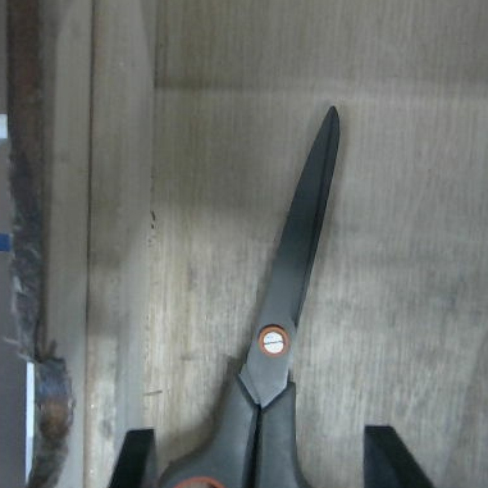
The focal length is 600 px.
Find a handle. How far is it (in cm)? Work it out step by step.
Location: (218, 465)
Edge pixels: (178, 460), (248, 468)
Size in the image = √((248 − 178)² + (468 − 460)²) = 70 px
Real size ≈ 2.6 cm
Distance from the camera = focal length × real size / size in the image = 600 × 2.6 / 70 = 22.3 cm
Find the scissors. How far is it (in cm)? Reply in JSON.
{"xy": [250, 464], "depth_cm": 21.7}
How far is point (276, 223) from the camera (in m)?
0.207
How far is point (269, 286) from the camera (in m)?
0.206
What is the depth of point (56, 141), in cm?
15.1
